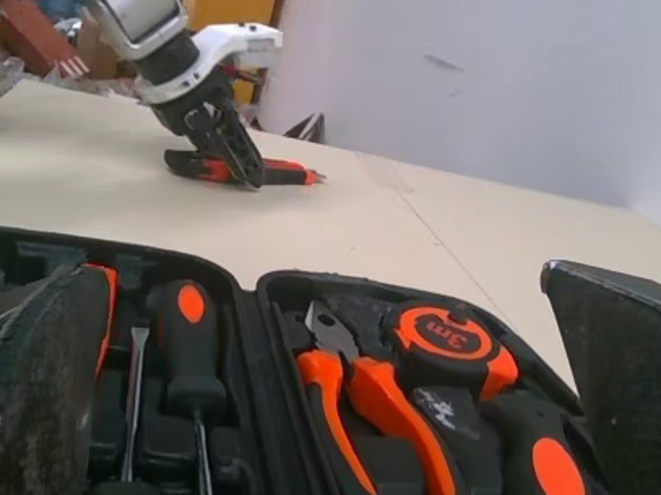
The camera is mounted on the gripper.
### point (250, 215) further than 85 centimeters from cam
no

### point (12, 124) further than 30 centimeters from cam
yes

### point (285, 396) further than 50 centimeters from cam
no

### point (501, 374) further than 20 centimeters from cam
yes

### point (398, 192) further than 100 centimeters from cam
no

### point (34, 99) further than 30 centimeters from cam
yes

